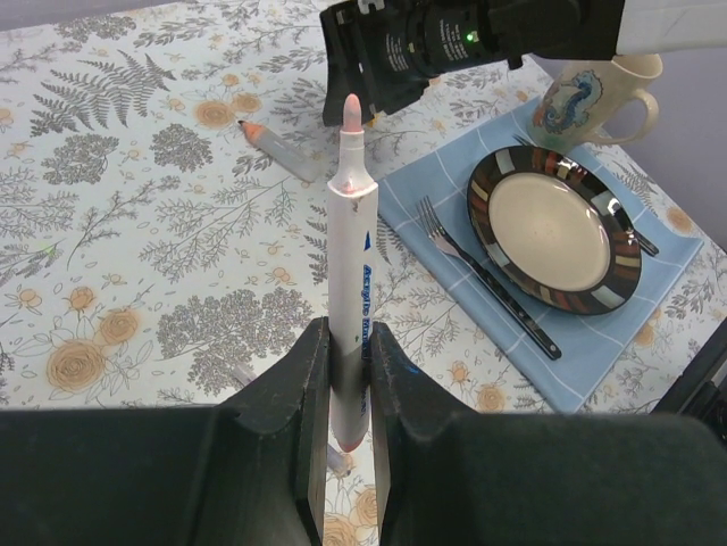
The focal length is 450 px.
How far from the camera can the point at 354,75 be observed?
396 millimetres

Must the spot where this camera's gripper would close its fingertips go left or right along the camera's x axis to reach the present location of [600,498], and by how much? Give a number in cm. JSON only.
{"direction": "right", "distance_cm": 1.8}

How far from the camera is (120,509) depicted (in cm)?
3.0

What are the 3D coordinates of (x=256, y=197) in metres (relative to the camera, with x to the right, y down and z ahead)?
(-0.099, -0.080, 0.448)

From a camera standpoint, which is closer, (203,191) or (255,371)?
(255,371)

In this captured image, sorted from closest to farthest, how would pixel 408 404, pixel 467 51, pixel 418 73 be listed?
pixel 408 404 < pixel 467 51 < pixel 418 73

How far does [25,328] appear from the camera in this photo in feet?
1.117

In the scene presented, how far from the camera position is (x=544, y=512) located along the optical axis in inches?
1.16

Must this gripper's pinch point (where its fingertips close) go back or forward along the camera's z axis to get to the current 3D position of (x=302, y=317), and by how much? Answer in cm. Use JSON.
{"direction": "forward", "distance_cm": 25.4}

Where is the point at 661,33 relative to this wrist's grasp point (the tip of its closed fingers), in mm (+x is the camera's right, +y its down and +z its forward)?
(179, -159, 105)

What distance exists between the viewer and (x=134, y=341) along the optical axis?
0.357 m

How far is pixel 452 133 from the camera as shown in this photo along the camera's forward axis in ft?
1.856

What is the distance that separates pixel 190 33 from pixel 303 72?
140mm

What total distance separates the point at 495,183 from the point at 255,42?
1.119 feet

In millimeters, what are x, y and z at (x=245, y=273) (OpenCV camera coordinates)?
(-100, -3, 408)

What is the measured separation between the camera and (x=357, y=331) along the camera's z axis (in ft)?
0.402

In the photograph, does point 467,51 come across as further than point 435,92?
No

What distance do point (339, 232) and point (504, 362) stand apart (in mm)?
376

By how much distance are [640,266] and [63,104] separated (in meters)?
0.641

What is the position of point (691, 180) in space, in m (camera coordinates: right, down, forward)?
(0.489, -0.140, 0.639)

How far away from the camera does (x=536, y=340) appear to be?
44.9 cm

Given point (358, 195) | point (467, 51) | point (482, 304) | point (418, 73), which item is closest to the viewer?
point (358, 195)

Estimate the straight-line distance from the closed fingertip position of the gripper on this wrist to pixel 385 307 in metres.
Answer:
0.283

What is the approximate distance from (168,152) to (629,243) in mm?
523

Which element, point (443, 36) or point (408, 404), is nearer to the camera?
point (408, 404)

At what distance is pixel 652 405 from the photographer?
46.2 centimetres

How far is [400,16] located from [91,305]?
1.122 feet
